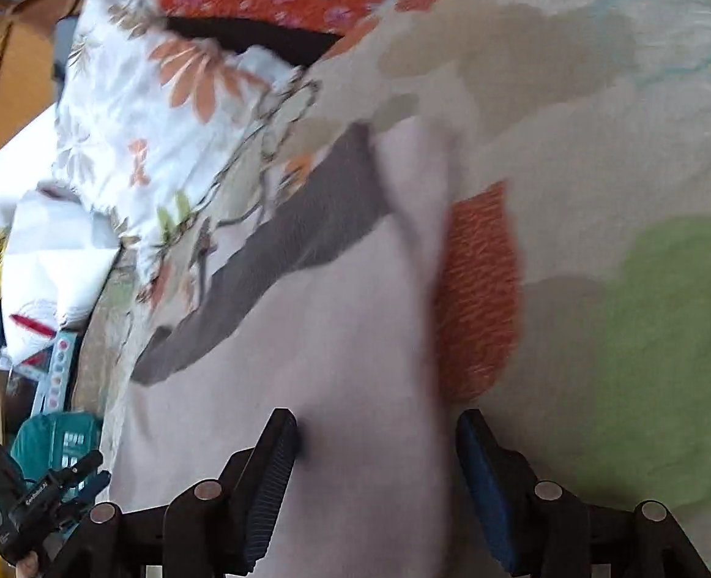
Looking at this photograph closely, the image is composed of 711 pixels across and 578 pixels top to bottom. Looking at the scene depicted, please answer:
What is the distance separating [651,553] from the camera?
4.2 cm

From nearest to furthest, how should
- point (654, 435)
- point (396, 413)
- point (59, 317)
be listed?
point (654, 435) → point (396, 413) → point (59, 317)

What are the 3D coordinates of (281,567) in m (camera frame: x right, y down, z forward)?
(-0.034, 0.119, 0.128)

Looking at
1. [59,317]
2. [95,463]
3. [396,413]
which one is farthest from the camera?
[59,317]

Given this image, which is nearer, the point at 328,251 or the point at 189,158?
the point at 328,251

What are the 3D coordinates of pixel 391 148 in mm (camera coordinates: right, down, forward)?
(20, -81, 205)

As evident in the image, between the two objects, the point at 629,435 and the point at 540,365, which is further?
the point at 540,365

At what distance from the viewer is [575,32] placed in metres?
0.146

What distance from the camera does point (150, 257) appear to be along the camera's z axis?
0.593 meters

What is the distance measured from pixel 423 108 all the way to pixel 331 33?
0.349 meters

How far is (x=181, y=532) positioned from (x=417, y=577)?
0.084 m

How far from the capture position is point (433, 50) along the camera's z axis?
23.0 cm

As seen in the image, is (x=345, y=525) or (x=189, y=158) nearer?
(x=345, y=525)

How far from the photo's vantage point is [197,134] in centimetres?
44.7

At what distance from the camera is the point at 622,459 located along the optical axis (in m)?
0.076

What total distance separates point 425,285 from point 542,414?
0.071m

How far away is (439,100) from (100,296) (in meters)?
0.923

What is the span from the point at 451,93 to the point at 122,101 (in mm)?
478

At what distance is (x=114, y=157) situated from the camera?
494 mm

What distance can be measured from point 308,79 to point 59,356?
33.24 inches

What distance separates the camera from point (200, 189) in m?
0.503

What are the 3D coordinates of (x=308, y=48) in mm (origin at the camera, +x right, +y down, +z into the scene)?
(-70, -342, 452)

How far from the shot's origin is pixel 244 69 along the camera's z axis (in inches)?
16.98
